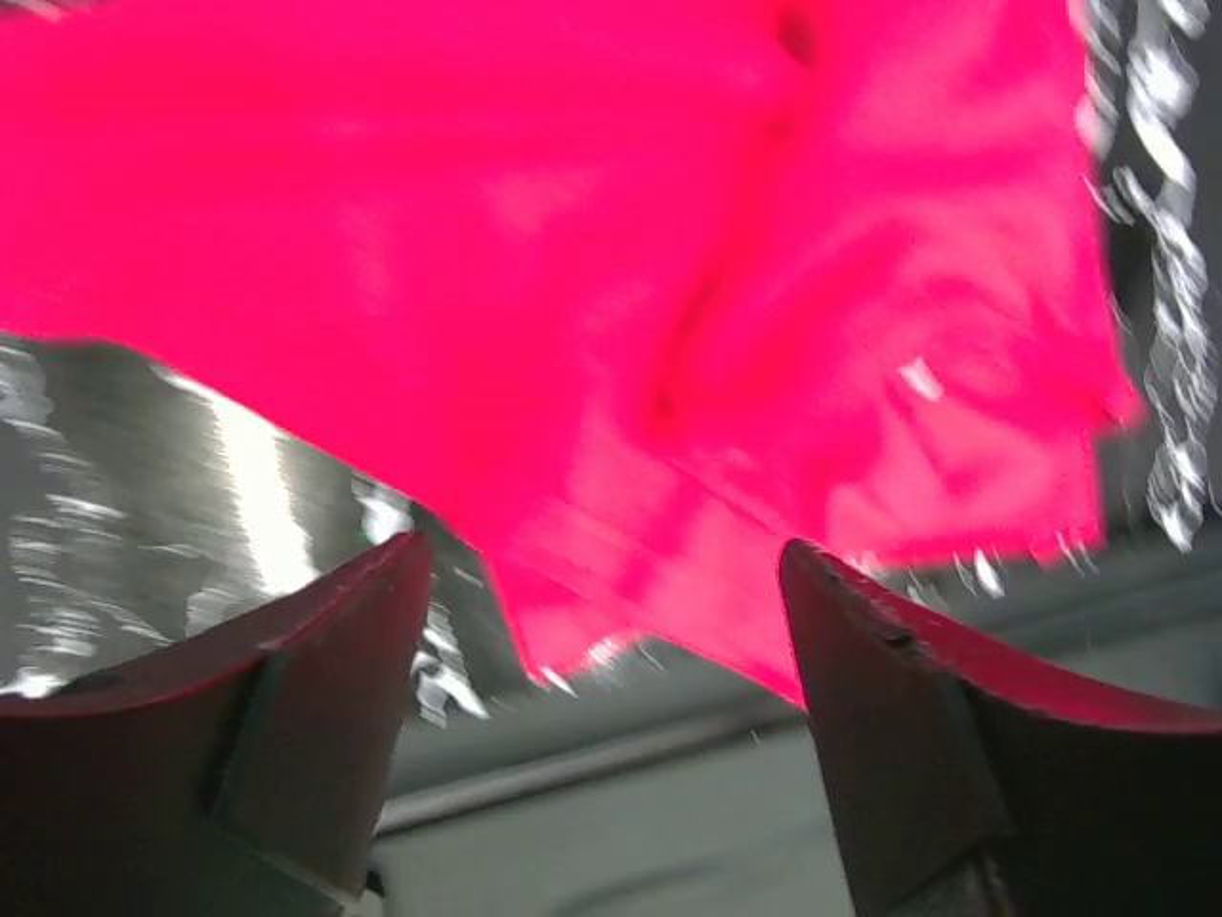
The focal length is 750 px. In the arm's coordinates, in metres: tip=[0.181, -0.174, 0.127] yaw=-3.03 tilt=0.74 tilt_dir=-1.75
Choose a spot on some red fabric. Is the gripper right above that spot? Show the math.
Red fabric: at (608, 276)
Spot straight below the gripper: (521, 468)
Offset right in the image ≈ 0.030 m
Offset up in the image ≈ 0.066 m
Image right, in the arm's axes = (cos(yaw), sin(yaw)) = (cos(-3.03), sin(-3.03)) = (-0.994, -0.111)
Image up, in the arm's axes = (-sin(yaw), cos(yaw)) = (0.111, -0.994)
Move = offset right × image right + offset up × image up = 0.030 × (-0.994, -0.111) + 0.066 × (0.111, -0.994) = (-0.022, -0.069) m
Goal = tip + move = (0.181, -0.174) + (-0.022, -0.069) = (0.159, -0.243) m
Length of the move = √((-0.022)² + (-0.069)²) = 0.072 m
Lined up (within 0.02 m)? 0.072 ≥ 0.02, so no
